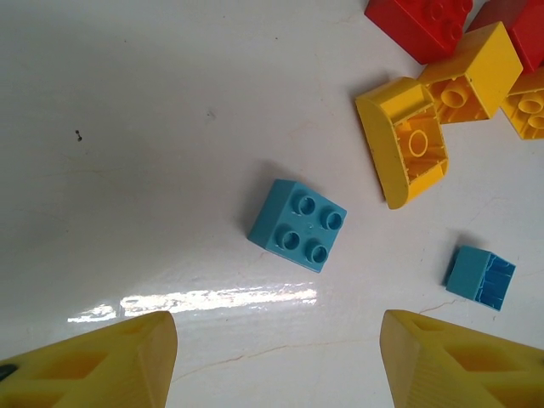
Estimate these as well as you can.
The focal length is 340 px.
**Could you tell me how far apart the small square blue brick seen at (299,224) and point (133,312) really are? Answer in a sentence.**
It's about 7.7 centimetres.

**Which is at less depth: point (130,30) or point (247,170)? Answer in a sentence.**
Point (130,30) is closer.

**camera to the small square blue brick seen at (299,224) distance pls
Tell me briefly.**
Roughly 14.3 centimetres from the viewpoint.

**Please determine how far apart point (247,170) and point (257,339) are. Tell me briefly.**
Around 8.3 centimetres.

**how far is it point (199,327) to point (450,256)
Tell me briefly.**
16.8 centimetres or so.

